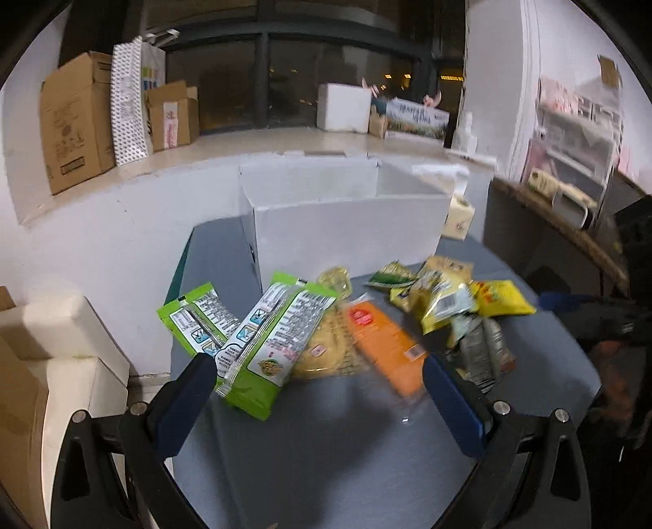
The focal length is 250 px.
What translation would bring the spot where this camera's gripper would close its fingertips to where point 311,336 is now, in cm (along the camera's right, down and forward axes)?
(-1.0, 1.6, 10.0)

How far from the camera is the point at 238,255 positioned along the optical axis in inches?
14.98

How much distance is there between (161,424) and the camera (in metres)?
0.057

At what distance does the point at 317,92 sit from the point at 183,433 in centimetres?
111.0

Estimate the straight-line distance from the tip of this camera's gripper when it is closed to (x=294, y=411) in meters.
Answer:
0.112

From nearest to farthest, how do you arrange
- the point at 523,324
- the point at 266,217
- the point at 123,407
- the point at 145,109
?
the point at 266,217 → the point at 523,324 → the point at 145,109 → the point at 123,407

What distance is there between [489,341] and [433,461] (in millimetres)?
131

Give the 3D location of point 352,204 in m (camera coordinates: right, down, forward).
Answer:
(0.035, -0.088, 0.271)

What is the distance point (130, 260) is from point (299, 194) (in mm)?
418

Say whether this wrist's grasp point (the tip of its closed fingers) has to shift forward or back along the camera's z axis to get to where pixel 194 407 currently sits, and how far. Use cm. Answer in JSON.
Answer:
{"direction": "back", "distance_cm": 5.2}

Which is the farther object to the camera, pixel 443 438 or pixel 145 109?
pixel 145 109

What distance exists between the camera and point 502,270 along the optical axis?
1.315 feet

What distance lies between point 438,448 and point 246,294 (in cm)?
28.4

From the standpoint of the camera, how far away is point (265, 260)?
28.0 centimetres

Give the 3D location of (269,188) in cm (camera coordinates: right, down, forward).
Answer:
(-9.4, -16.8, 42.4)

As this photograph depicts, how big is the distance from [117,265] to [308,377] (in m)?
0.540

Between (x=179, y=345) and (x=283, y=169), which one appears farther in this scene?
(x=283, y=169)

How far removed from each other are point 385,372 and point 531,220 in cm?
116.4

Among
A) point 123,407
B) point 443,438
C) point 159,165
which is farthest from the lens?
point 123,407

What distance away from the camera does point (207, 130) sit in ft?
2.556

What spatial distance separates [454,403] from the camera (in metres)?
0.075

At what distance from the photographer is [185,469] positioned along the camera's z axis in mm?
144

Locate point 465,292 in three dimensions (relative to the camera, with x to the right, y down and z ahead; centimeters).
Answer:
(15.6, 1.2, 24.0)

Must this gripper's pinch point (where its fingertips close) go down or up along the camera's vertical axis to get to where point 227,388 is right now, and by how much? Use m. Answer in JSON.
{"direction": "down", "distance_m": 0.055}

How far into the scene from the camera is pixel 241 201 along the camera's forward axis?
392 millimetres

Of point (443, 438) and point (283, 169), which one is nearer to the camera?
point (443, 438)

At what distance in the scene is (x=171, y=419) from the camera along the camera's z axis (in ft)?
0.206
